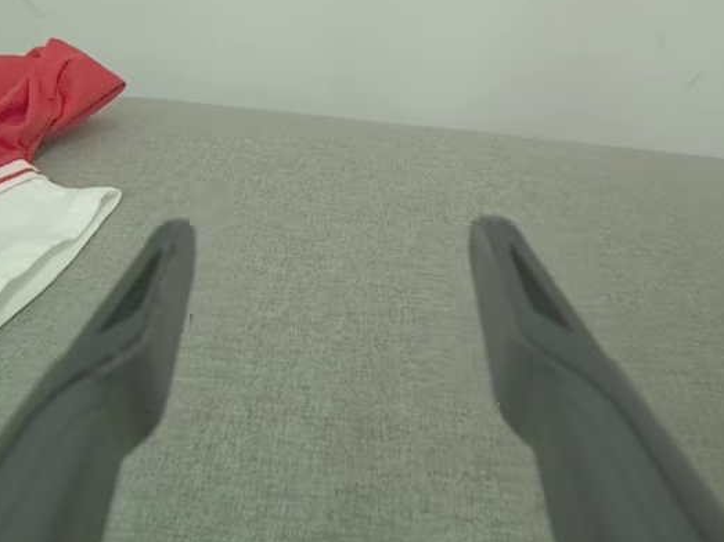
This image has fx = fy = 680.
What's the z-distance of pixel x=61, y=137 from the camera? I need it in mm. Roughly 379 mm.
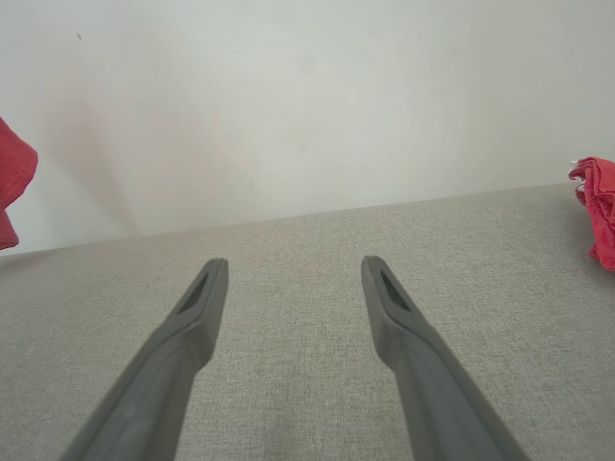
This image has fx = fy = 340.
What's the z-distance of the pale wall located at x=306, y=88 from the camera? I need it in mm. Roughly 485 mm.
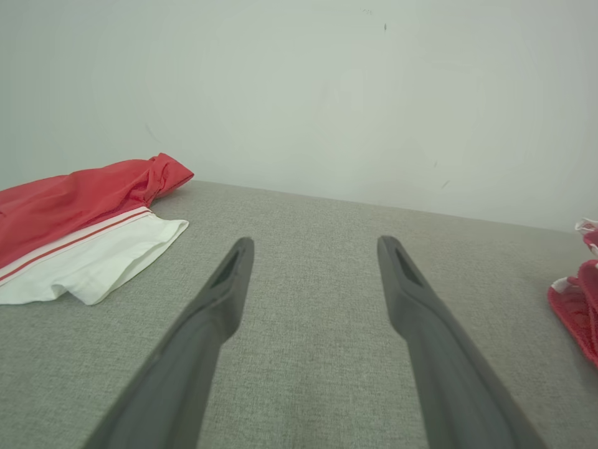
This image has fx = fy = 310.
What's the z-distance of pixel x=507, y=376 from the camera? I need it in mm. Roughly 205 mm.
